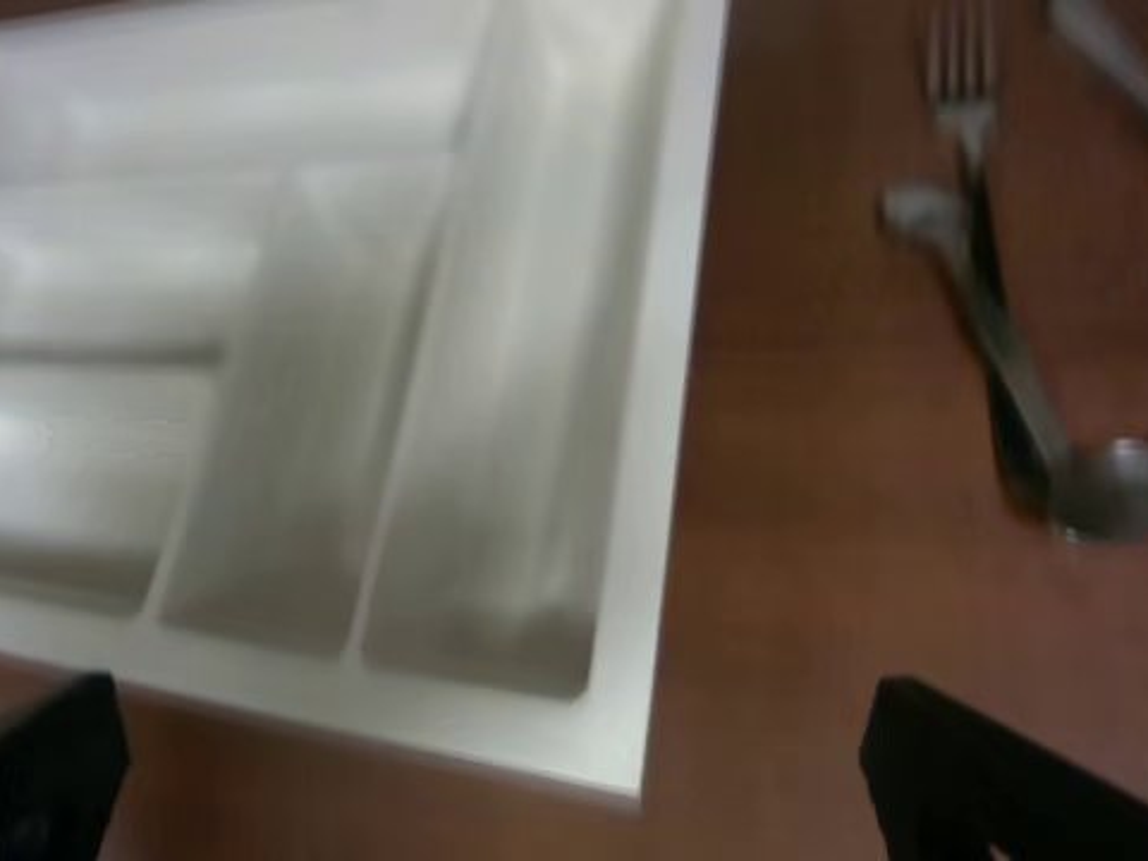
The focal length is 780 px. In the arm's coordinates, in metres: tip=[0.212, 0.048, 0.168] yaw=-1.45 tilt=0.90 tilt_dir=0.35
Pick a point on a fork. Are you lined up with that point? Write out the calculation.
Fork: pixel (974, 58)
Where the gripper would land if it went straight down: (620, 755)
Offset right in the picture ≈ 0.156 m
Offset up in the picture ≈ 0.261 m
Picture right, in the arm's axes = (cos(yaw), sin(yaw)) = (cos(-1.45), sin(-1.45)) = (0.121, -0.993)
Picture up, in the arm's axes = (-sin(yaw), cos(yaw)) = (0.993, 0.121)
Move = offset right × picture right + offset up × picture up = 0.156 × (0.121, -0.993) + 0.261 × (0.993, 0.121) = (0.278, -0.123) m
Target = tip + move = (0.212, 0.048) + (0.278, -0.123) = (0.490, -0.075) m
Length of the move = √(0.278² + (-0.123)²) = 0.304 m
Lined up (within 0.02 m)? 0.304 ≥ 0.02, so no
